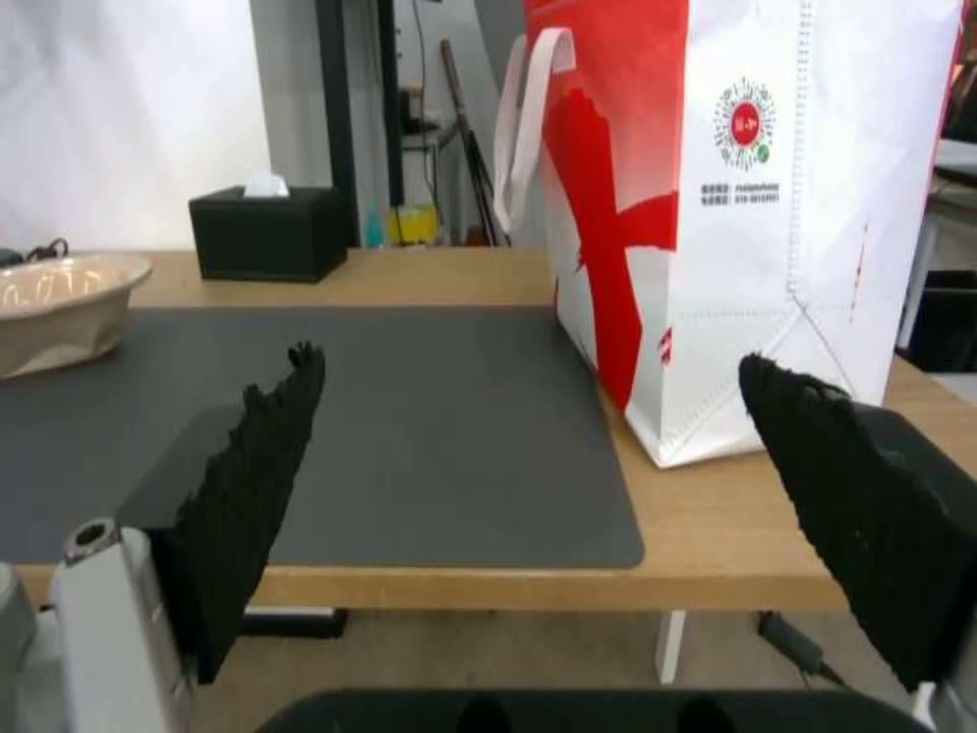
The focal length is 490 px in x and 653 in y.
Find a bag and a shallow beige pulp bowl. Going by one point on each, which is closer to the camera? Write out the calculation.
Bag: pixel (738, 156), depth ≈ 34.4 cm
Shallow beige pulp bowl: pixel (62, 306), depth ≈ 48.5 cm
Comparison: 34.4 < 48.5
Closer to the camera: bag
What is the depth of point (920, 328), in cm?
130.0
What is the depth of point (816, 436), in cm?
10.1
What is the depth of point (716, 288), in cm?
36.5
